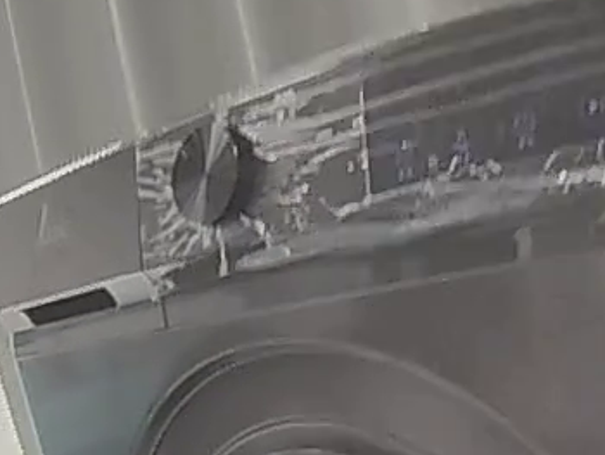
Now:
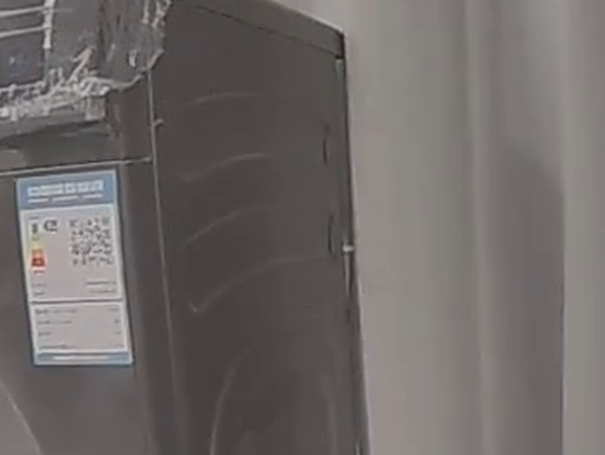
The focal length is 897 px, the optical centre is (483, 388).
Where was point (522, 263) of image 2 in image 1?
out of view
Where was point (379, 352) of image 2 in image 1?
out of view
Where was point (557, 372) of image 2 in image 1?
out of view
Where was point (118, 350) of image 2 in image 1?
out of view
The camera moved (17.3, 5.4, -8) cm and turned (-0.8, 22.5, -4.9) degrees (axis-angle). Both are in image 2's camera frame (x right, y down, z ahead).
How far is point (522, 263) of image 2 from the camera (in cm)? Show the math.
Match in image 1: out of view, so can't triangulate
Estimated depth ≈ 91.3 cm
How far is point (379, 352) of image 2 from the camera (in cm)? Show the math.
Match in image 1: out of view, so can't triangulate
Estimated depth ≈ 88.8 cm
